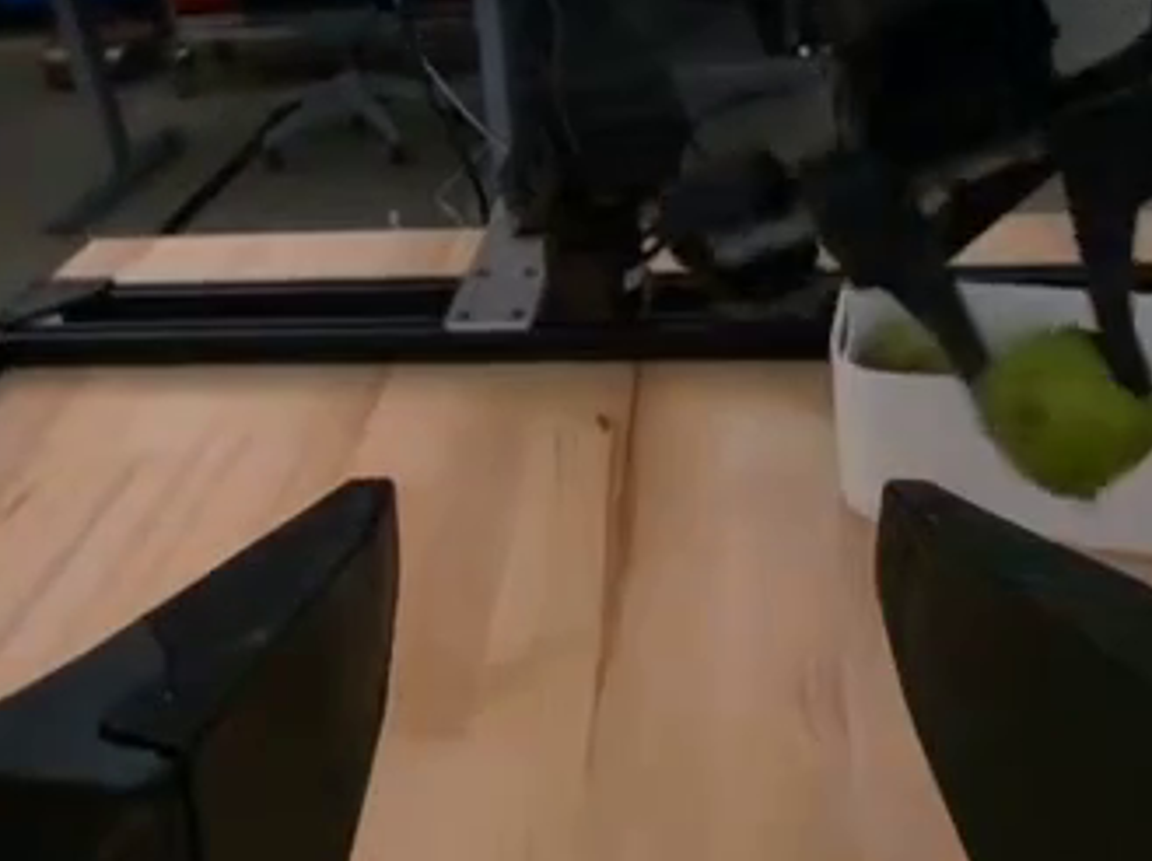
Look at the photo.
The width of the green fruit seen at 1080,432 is 4.6 cm.
